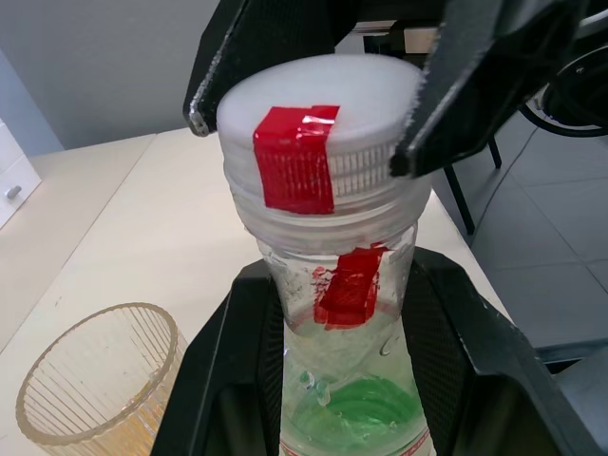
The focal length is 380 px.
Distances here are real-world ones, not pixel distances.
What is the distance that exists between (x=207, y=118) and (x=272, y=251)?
2.7 cm

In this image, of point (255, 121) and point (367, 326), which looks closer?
point (255, 121)

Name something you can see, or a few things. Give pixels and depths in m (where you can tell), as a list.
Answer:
- glass [100, 386]
- cap [321, 122]: 0.055 m
- juice bottle [348, 380]: 0.099 m

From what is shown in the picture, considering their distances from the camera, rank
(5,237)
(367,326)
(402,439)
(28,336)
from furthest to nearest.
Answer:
(5,237), (28,336), (402,439), (367,326)

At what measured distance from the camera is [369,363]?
0.093 meters

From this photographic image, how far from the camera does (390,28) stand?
106mm

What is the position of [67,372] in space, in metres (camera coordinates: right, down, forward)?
(-0.113, 0.069, 0.176)

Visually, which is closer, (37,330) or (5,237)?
(37,330)

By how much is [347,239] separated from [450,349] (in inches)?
0.97

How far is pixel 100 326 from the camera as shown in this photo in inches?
7.39

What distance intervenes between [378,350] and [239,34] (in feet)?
0.243

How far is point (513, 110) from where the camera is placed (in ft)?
0.199

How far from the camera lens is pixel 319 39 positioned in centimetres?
8.9

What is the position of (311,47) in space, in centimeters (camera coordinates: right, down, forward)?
(0.1, -4.2, 8.7)

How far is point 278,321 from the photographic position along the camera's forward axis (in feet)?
0.245

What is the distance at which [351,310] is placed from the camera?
0.239ft

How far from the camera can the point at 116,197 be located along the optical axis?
1.665 feet
